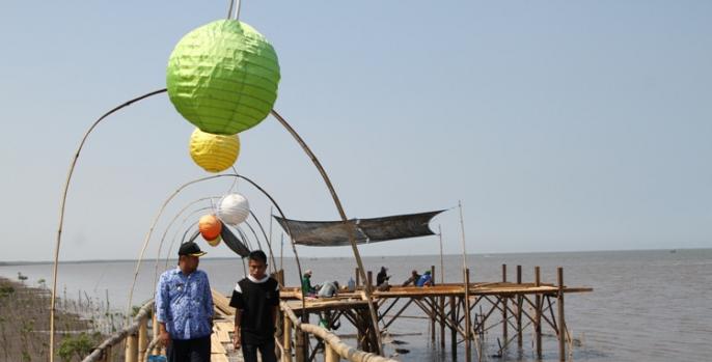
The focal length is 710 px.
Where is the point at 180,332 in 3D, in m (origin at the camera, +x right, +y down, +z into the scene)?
(-1.23, 1.06, 4.96)

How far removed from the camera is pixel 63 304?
38062 mm

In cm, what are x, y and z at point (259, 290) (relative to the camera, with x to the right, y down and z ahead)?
(-76, 87, 559)

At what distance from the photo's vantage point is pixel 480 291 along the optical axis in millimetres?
17359

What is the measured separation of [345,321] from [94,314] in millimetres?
11271

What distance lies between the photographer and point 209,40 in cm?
376

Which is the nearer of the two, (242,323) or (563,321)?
(242,323)

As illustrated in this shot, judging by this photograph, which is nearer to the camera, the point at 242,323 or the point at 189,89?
the point at 189,89

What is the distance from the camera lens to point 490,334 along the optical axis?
27422mm

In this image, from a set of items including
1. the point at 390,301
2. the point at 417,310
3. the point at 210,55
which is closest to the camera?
the point at 210,55

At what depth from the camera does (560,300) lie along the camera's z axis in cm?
1844

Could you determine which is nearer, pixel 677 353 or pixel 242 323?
pixel 242 323

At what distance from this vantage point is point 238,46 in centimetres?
376

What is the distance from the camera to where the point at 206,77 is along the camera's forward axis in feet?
12.2

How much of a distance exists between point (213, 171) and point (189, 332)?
3105 millimetres

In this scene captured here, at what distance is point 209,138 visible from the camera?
24.5 feet

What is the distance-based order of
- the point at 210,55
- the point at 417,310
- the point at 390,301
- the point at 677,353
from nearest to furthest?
the point at 210,55, the point at 677,353, the point at 417,310, the point at 390,301

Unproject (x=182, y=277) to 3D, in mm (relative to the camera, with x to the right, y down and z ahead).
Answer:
(-1228, 682, 5020)

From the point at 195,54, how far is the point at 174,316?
206cm

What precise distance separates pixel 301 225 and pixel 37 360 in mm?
7029

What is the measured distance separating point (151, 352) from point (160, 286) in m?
2.98

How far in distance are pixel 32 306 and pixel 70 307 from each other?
6522 millimetres

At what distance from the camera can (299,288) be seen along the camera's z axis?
55.6 feet
